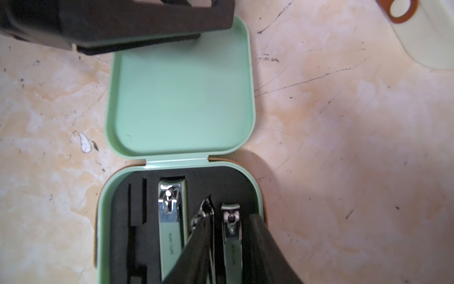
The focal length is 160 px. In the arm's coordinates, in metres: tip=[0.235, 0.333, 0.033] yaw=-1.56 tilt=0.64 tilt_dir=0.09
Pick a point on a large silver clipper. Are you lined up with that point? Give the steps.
Large silver clipper: at (170, 221)
Going straight down, the gripper lands at: (229, 225)
Gap right in the picture ~ -0.039 m
Gap up in the picture ~ 0.001 m
Picture right, in the arm's axes = (cos(yaw), sin(yaw)) = (cos(-1.56), sin(-1.56)) = (0.011, -1.000)
Picture up, in the arm's axes = (-sin(yaw), cos(yaw)) = (1.000, 0.011)
Move = gap right * picture right + gap up * picture up = -0.039 * (0.011, -1.000) + 0.001 * (1.000, 0.011) = (0.001, 0.039) m
Goal = tip + move = (0.235, 0.333) + (0.001, 0.039) = (0.236, 0.372) m
Length of the move = sqrt(0.001**2 + 0.039**2) = 0.039 m
Lined up (within 0.02 m)? 0.039 >= 0.02, so no
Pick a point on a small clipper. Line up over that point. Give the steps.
Small clipper: at (231, 236)
Going straight down, the gripper lands at: (229, 225)
Gap right in the picture ~ 0.002 m
Gap up in the picture ~ -0.007 m
Picture right, in the arm's axes = (cos(yaw), sin(yaw)) = (cos(-1.56), sin(-1.56)) = (0.011, -1.000)
Picture up, in the arm's axes = (-sin(yaw), cos(yaw)) = (1.000, 0.011)
Move = gap right * picture right + gap up * picture up = 0.002 * (0.011, -1.000) + (-0.007) * (1.000, 0.011) = (-0.007, -0.002) m
Goal = tip + move = (0.235, 0.333) + (-0.007, -0.002) = (0.228, 0.331) m
Length of the move = sqrt((-0.007)**2 + (-0.002)**2) = 0.007 m
Already lined up (within 0.02 m)? 0.007 < 0.02, so yes
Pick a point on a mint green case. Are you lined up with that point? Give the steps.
Mint green case: at (181, 98)
Going straight down, the gripper lands at: (229, 225)
Gap right in the picture ~ -0.036 m
Gap up in the picture ~ 0.082 m
Picture right, in the arm's axes = (cos(yaw), sin(yaw)) = (cos(-1.56), sin(-1.56)) = (0.011, -1.000)
Picture up, in the arm's axes = (-sin(yaw), cos(yaw)) = (1.000, 0.011)
Move = gap right * picture right + gap up * picture up = -0.036 * (0.011, -1.000) + 0.082 * (1.000, 0.011) = (0.082, 0.037) m
Goal = tip + move = (0.235, 0.333) + (0.082, 0.037) = (0.317, 0.370) m
Length of the move = sqrt(0.082**2 + 0.037**2) = 0.090 m
Lined up (within 0.02 m)? 0.090 >= 0.02, so no
